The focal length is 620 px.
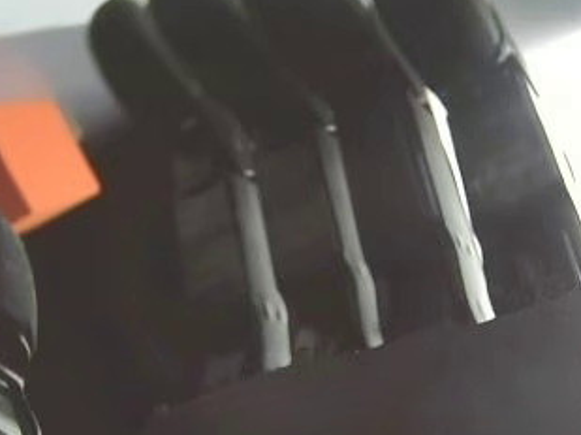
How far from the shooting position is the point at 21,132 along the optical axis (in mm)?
323

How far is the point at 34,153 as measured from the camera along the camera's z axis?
12.86 inches

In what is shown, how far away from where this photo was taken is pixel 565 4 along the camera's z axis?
0.37m

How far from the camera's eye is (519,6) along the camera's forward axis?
15.18 inches

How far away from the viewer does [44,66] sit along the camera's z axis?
0.29m
